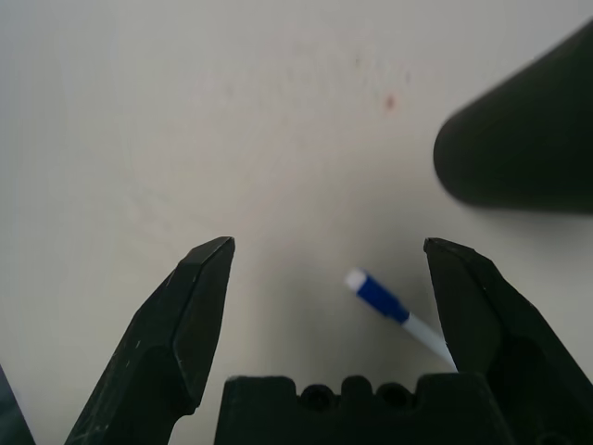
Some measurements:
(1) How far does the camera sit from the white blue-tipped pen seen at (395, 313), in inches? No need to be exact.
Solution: About 8 inches.
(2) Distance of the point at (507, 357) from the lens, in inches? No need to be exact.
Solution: About 3 inches.
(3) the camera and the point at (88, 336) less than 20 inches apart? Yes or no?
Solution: Yes.
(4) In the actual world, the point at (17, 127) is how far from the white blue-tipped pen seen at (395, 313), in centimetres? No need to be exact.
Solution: About 23 centimetres.
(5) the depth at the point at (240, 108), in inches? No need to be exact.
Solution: About 8 inches.
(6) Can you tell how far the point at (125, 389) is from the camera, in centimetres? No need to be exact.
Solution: About 6 centimetres.
